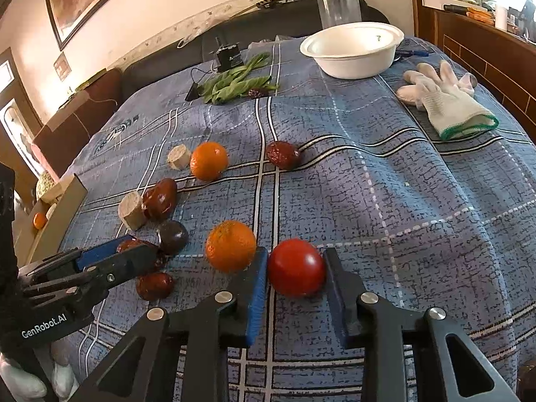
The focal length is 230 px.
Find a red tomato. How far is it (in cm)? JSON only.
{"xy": [295, 264], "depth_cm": 10.6}
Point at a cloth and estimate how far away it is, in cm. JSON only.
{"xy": [448, 225], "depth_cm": 10.8}
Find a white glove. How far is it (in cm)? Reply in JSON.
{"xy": [455, 114], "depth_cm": 16.3}
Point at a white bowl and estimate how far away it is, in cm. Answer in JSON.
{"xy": [355, 59], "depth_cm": 23.4}
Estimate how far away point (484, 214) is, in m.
0.116
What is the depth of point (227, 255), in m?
0.122
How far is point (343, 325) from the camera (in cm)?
6.9
